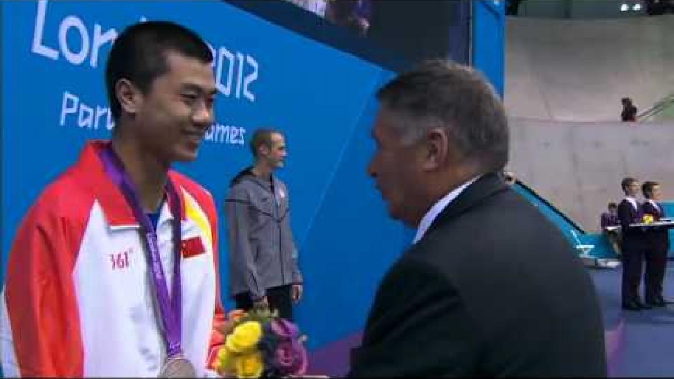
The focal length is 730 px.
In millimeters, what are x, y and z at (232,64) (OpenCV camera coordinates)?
(-565, -673, 3963)

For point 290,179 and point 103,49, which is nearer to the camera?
point 103,49

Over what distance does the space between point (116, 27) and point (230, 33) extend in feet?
2.99

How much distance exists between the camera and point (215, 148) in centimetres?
386

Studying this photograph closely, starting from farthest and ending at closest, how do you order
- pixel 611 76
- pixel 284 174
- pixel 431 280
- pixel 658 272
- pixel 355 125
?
pixel 611 76 → pixel 658 272 → pixel 355 125 → pixel 284 174 → pixel 431 280

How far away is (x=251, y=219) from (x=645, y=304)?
6106mm

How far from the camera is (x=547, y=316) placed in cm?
98

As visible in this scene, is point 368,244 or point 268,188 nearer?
point 268,188

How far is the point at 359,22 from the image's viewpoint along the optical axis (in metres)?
5.51

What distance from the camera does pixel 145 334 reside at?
4.41 ft

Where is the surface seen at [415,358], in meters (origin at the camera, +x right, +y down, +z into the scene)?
(0.10, 0.22, 0.95)

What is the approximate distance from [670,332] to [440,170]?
6.37 metres

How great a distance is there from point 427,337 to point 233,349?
41 centimetres

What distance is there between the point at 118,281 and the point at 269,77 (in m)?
3.19

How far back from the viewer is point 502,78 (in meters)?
8.09

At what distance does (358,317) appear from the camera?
19.1 feet

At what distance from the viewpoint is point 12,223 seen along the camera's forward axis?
2664mm

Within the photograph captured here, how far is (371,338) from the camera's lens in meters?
1.02

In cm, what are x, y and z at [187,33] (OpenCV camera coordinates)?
(-29, -30, 140)

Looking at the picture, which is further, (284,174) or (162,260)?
(284,174)

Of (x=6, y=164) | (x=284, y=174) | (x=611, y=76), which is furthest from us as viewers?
(x=611, y=76)

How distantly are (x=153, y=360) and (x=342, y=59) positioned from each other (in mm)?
4113

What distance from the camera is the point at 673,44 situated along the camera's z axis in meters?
19.1
